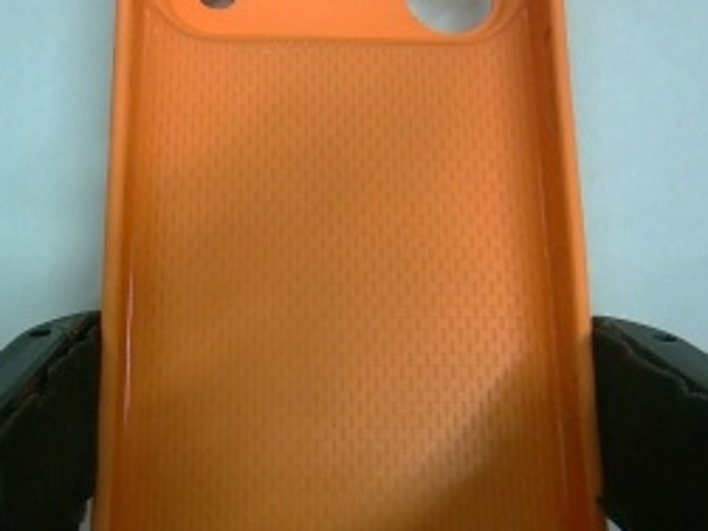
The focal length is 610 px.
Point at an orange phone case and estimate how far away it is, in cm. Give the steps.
Position in the image: (342, 343)
Edge pixels: (105, 330), (588, 330)
Size in pixels = 588 - 105 = 483 px
Actual size ~ 6.9 cm
Depth = focal length * actual size / size in pixels = 610 * 6.9 / 483 = 8.7 cm
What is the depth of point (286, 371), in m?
0.091
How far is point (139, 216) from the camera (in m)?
0.094
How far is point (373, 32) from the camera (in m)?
0.100
